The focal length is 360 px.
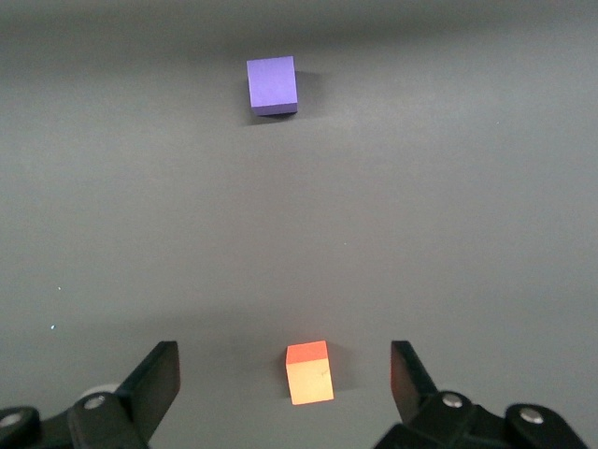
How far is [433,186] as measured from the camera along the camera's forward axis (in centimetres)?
54.1

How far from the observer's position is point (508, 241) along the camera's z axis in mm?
551

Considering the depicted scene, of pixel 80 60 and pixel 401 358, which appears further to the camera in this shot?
pixel 80 60

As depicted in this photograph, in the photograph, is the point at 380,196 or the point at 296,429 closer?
the point at 380,196

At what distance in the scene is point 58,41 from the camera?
518 millimetres

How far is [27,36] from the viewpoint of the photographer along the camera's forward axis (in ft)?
1.698

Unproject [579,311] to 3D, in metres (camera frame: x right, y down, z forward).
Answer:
(0.438, 0.135, 0.563)

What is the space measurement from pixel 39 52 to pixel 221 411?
0.609 m

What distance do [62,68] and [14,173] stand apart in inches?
6.80

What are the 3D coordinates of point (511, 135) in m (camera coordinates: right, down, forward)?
(0.312, -0.135, 0.533)

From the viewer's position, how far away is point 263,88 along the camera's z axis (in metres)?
0.465

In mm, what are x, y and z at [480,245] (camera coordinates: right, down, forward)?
(275, 30, 552)

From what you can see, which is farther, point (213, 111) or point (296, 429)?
point (296, 429)

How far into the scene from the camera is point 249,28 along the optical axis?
1.693 feet

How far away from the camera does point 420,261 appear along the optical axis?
0.554 meters

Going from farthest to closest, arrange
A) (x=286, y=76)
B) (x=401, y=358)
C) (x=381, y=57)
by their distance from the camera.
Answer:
(x=381, y=57) → (x=286, y=76) → (x=401, y=358)

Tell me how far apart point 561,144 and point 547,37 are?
0.154m

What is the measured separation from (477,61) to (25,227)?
72.2 cm

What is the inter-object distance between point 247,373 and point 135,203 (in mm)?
317

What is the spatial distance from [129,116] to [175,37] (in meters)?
0.132

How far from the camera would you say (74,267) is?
1.825 ft

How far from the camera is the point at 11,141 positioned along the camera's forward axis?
534mm

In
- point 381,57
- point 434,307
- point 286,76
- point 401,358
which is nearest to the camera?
point 401,358
